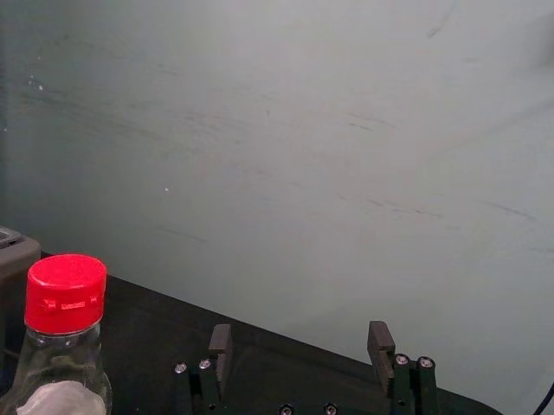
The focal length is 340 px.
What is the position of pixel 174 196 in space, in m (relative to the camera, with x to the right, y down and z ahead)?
(-0.218, -0.025, 0.727)

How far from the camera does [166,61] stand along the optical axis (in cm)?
66.2

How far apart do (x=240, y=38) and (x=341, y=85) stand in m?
0.206

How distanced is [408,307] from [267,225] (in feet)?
1.089

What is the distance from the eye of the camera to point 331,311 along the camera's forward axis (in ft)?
2.377

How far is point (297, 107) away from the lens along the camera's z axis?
638mm

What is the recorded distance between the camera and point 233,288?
2.474 ft

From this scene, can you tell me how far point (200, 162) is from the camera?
699 millimetres

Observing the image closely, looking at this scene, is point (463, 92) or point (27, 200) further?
point (27, 200)

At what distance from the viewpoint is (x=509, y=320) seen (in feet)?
2.159

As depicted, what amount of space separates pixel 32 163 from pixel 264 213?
551 mm

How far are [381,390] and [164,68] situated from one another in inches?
25.65

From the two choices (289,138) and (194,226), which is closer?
(289,138)

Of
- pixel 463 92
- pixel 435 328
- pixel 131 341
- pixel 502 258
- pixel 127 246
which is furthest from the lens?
pixel 127 246

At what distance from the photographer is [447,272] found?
25.92 inches

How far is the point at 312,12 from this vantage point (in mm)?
595

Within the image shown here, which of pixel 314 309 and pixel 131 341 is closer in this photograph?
pixel 131 341

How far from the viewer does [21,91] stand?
2.414ft

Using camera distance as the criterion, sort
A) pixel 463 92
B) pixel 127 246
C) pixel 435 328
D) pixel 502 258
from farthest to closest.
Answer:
1. pixel 127 246
2. pixel 435 328
3. pixel 502 258
4. pixel 463 92

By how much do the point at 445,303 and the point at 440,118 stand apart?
14.23 inches

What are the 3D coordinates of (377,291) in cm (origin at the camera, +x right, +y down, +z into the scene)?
(20.7, 17.1, 69.4)

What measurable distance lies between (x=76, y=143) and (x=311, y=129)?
1.680 ft

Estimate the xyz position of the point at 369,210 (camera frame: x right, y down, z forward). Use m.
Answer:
(0.179, 0.004, 0.658)
